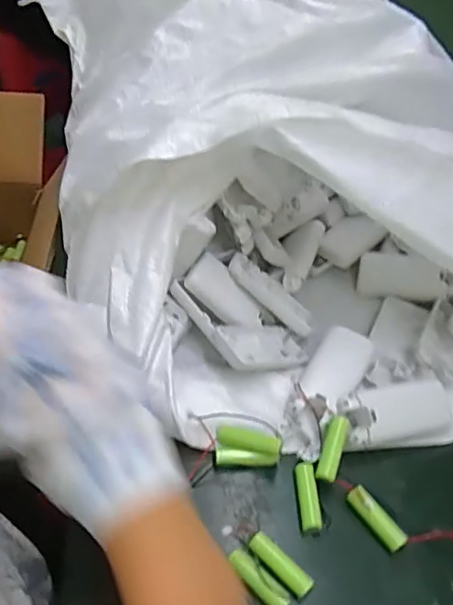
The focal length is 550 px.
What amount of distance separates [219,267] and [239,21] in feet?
0.938

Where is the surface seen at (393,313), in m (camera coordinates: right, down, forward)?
(0.155, 0.015, 0.536)

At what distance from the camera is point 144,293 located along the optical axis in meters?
0.431

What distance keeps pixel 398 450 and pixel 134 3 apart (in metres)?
0.553

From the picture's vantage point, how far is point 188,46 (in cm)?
60.8

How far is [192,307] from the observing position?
0.480m

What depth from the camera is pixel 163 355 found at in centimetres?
43.7

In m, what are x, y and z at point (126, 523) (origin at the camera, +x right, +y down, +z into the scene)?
(-0.048, 0.106, 0.248)

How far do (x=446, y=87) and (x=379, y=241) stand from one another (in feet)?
0.492

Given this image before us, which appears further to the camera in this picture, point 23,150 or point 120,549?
point 23,150

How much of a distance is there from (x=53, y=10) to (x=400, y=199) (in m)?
0.547

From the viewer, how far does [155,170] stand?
0.442 meters

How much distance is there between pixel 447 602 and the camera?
1.202 ft

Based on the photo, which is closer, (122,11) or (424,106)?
(424,106)

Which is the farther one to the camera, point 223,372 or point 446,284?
point 446,284

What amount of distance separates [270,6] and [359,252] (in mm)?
275

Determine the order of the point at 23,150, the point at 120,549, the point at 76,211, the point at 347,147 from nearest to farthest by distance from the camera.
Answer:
the point at 120,549
the point at 347,147
the point at 76,211
the point at 23,150

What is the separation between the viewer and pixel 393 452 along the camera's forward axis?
0.441 m

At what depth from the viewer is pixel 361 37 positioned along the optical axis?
62.1cm

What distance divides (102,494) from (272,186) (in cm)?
33.3

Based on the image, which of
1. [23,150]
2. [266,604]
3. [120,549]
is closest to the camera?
[120,549]

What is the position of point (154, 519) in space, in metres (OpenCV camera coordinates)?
(-0.035, 0.105, 0.251)

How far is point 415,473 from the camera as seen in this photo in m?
0.428
